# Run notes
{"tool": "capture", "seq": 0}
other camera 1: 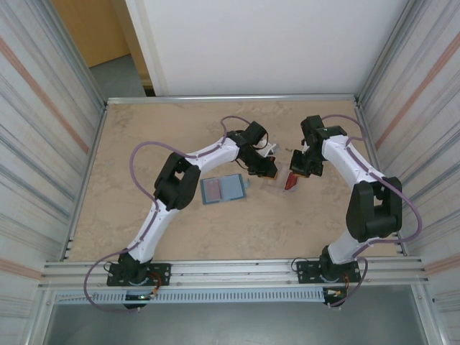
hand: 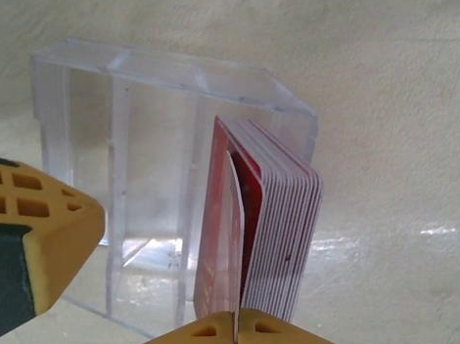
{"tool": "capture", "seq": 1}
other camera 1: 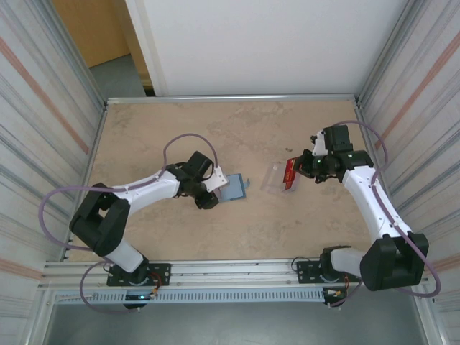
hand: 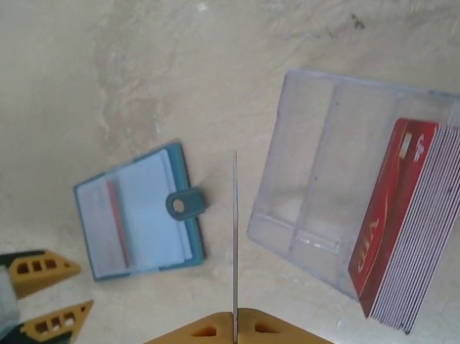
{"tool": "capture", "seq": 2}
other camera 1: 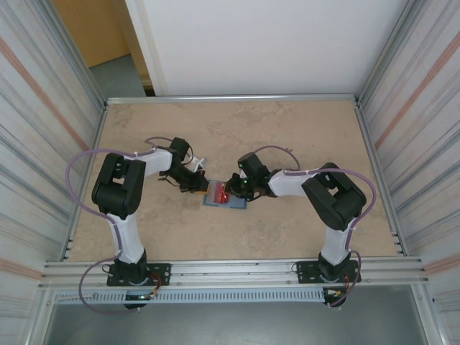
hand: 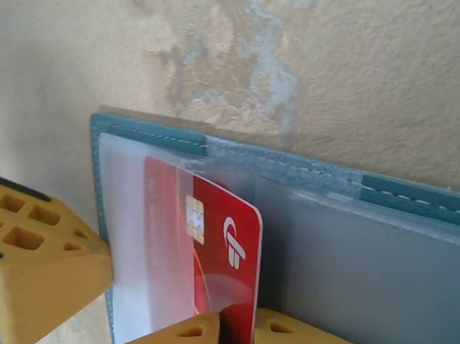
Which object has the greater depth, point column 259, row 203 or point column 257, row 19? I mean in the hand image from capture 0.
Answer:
point column 257, row 19
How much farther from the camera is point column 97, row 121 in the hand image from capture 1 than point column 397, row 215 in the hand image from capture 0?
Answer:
21.9 cm
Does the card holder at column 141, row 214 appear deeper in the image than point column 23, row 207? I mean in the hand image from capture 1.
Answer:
no
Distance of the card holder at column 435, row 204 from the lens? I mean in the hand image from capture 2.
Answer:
~6.4 cm
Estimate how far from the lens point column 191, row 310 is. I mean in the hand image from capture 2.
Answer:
~10.8 cm
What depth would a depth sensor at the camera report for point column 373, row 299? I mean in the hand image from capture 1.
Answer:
~16.1 cm
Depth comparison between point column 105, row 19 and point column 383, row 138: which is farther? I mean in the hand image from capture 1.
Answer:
point column 105, row 19
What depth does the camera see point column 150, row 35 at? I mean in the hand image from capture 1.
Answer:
~34.1 cm
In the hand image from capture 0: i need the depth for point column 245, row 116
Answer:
~17.1 cm
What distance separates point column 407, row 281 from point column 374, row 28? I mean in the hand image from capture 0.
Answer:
~11.6 cm
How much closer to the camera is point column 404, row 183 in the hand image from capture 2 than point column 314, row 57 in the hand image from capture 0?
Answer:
8.8 cm
